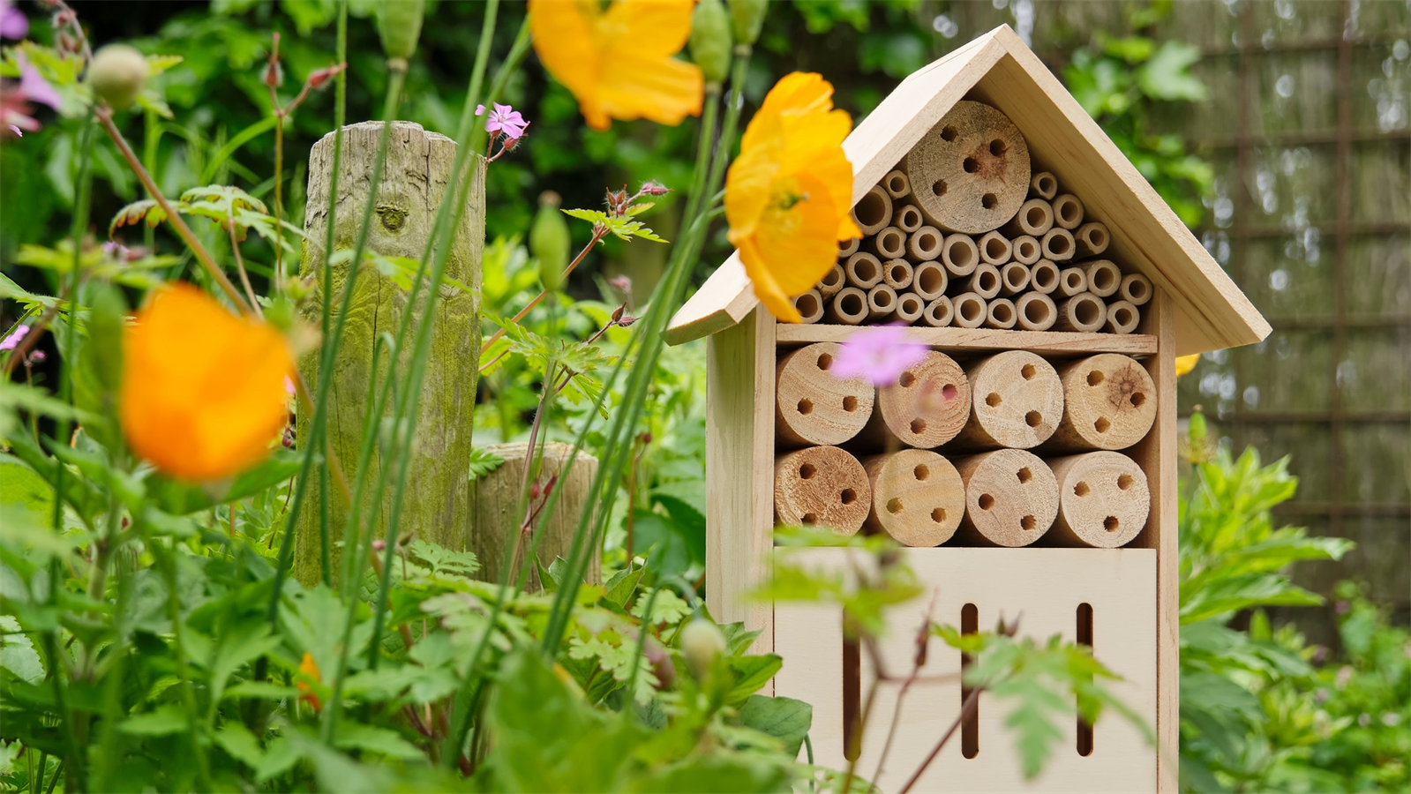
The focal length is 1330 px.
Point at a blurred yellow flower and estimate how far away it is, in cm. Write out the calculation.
Position in the image: (791, 191)
Edge pixels: (779, 318), (802, 72)
Apparent size = √((802 - 779)² + (318 - 72)²) = 247 px
Actual size ≈ 6.5 cm
Distance from the camera = focal length · actual size / apparent size = 1330 · 6.5 / 247 = 35.0 cm
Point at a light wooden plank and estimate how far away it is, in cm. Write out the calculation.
Position in the image: (986, 340)
Edge pixels: (775, 332), (1156, 346)
Apparent size = √((1156 - 775)² + (346 - 332)²) = 381 px
Actual size ≈ 15.7 cm
Distance from the camera = focal length · actual size / apparent size = 1330 · 15.7 / 381 = 54.8 cm
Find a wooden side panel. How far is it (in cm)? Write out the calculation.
Position in the image: (739, 470)
Edge pixels: (746, 318), (754, 650)
Apparent size = √((754 - 746)² + (650 - 318)²) = 332 px
Actual size ≈ 13.4 cm
Distance from the camera = focal length · actual size / apparent size = 1330 · 13.4 / 332 = 53.7 cm
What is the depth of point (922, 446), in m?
0.53
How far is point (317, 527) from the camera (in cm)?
46.8
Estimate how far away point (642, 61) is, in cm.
32.9
